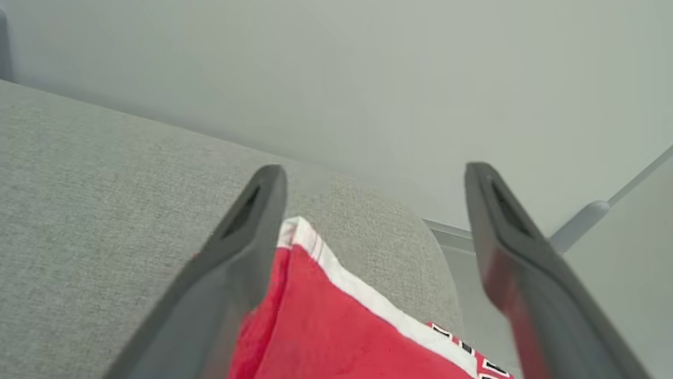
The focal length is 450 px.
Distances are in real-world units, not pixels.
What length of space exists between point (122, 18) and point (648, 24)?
0.666 m

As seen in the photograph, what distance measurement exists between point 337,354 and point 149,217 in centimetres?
14.6

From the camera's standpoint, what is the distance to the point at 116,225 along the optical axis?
0.284 m

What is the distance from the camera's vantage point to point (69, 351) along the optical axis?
0.759 feet

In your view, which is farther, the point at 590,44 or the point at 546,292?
the point at 590,44

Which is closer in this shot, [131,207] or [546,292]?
[546,292]

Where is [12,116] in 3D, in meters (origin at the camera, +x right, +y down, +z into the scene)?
(-0.220, -0.050, 0.309)

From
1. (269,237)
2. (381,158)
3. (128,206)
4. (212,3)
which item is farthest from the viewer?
(381,158)

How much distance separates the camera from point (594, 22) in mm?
550

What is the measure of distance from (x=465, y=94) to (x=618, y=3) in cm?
22.3

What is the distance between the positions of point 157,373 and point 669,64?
0.706 meters

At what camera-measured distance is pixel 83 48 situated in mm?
573

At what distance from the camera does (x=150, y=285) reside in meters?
0.268

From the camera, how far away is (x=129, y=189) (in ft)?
0.999

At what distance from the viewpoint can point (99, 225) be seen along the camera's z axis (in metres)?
0.280

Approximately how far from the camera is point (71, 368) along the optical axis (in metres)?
0.227

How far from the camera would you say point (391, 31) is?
0.559 metres

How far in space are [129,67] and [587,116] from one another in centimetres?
65.7

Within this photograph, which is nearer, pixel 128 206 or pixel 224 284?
pixel 224 284

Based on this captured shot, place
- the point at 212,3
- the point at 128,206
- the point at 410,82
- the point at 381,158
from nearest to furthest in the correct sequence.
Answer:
the point at 128,206 → the point at 212,3 → the point at 410,82 → the point at 381,158

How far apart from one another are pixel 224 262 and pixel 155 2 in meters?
0.540

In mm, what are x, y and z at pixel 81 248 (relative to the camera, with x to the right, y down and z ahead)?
(-144, 33, 266)

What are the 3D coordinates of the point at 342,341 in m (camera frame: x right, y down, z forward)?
(0.004, 0.082, 0.255)
